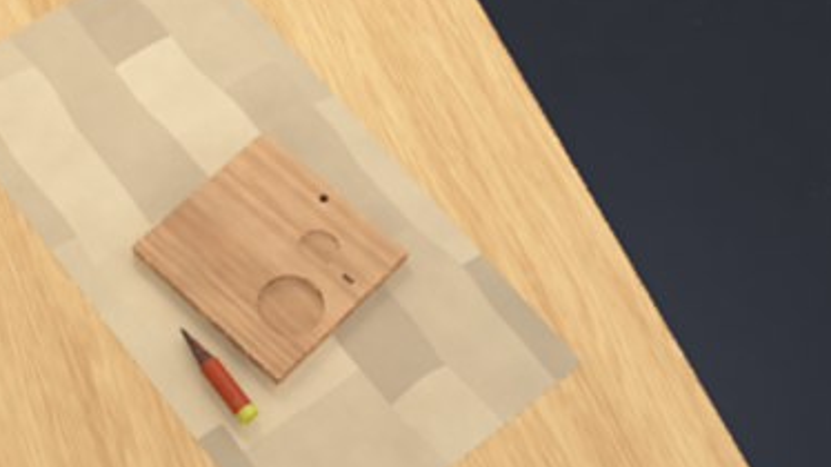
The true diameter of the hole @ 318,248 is 1.3in.
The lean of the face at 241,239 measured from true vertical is 90 degrees.
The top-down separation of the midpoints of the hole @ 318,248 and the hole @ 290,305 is 2.1in.
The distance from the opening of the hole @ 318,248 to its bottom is 0.2in.
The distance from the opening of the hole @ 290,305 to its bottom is 0.3in.
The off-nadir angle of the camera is 28 degrees.
